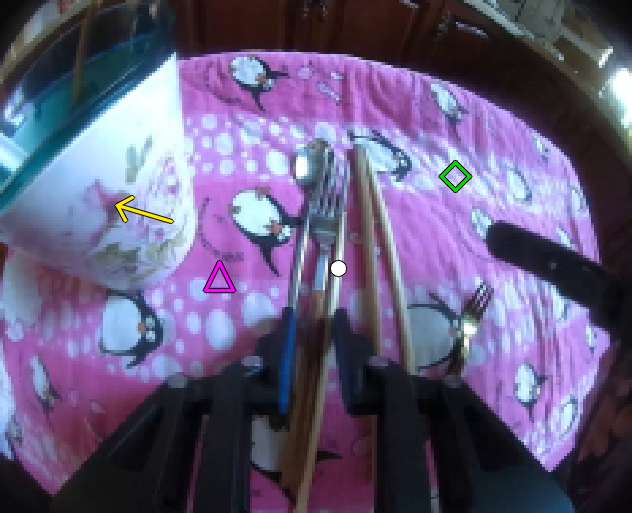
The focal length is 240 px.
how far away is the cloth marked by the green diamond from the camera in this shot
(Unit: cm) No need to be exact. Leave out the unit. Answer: 20
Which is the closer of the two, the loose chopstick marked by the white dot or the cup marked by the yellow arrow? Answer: cup
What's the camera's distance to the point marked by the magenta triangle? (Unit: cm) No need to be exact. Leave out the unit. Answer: 13
